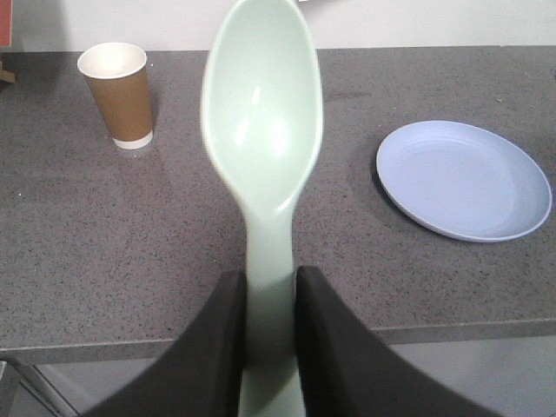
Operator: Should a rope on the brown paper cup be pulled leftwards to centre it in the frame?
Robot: No
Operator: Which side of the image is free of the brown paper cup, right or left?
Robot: Right
